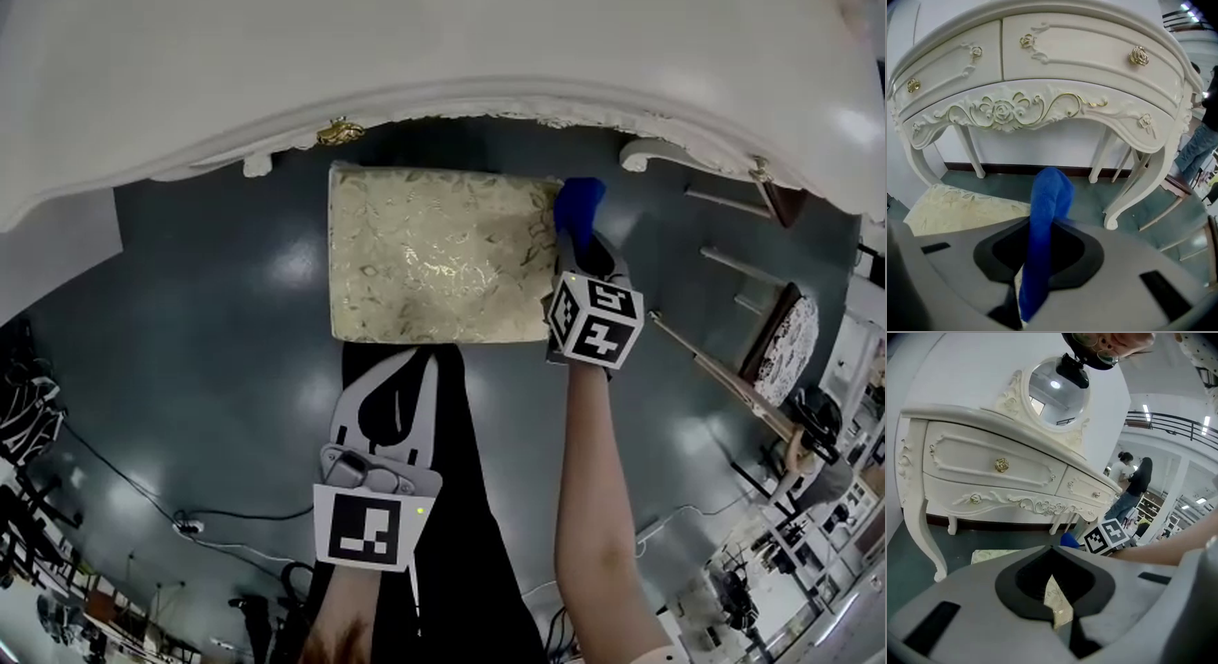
Give me the depth of pixel (x=1117, y=185). Report lengths in centimeters. Format: JSON

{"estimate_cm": 77.8}

How much distance separates the camera from pixel (x=1062, y=171) in centimeters? Format: JSON

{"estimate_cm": 78.6}

For pixel (x=1054, y=125) and pixel (x=1061, y=91), which is farther from the camera? Format: JSON

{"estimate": "pixel (x=1054, y=125)"}

What depth would a depth sensor at the camera report for pixel (x=1032, y=111) in centimeters? Format: JSON

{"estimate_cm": 13.9}

Find the distance between pixel (x=1048, y=226) and the camera. Report lengths in centimeters. Format: JSON

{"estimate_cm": 8.8}

